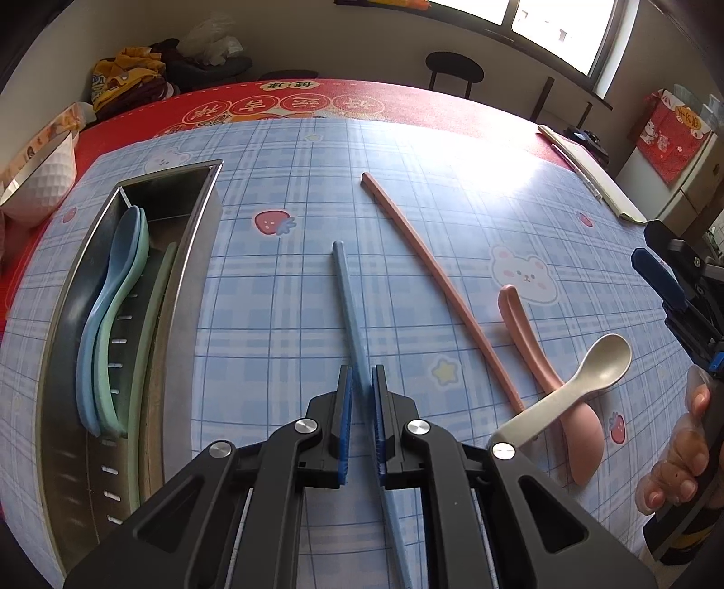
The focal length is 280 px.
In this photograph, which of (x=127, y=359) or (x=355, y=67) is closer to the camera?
(x=127, y=359)

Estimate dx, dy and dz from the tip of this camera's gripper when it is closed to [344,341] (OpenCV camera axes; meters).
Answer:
(-0.008, -0.014, 0.014)

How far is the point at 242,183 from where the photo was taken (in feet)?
0.658

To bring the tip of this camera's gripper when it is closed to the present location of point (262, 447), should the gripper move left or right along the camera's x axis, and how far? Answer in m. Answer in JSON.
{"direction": "left", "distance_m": 0.028}

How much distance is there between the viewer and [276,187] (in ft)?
0.659

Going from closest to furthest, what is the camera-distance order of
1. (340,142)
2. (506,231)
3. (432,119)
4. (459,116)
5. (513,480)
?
(513,480)
(506,231)
(340,142)
(432,119)
(459,116)

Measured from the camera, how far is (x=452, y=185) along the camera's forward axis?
0.758 feet

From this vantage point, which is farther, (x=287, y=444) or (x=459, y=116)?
(x=459, y=116)

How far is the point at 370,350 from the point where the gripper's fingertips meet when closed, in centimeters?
1.7

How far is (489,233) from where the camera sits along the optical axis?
0.204 meters

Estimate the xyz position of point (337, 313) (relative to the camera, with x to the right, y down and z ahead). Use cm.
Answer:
(-1.2, 0.7, 15.2)

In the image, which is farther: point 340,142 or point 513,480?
point 340,142

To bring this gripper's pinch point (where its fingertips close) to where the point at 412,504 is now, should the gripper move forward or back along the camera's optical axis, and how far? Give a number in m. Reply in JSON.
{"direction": "back", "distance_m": 0.025}

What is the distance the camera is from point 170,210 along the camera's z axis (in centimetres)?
16.9

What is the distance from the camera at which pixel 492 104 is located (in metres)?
0.967

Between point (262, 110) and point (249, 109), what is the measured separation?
2.1 cm

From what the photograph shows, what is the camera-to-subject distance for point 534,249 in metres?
0.204

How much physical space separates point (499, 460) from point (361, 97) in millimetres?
439

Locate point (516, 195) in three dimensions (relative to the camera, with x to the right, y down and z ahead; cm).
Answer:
(16.5, -11.1, 24.4)

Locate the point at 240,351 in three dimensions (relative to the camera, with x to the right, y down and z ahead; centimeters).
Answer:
(-6.2, 2.6, 13.4)

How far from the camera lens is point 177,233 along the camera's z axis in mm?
167

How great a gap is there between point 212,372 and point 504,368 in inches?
6.40

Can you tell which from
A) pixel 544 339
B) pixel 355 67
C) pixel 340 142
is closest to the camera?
pixel 544 339

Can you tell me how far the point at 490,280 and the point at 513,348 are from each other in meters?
0.050

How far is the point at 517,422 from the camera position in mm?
116

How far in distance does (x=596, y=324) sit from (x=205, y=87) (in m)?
1.088

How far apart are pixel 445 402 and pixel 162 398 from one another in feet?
0.428
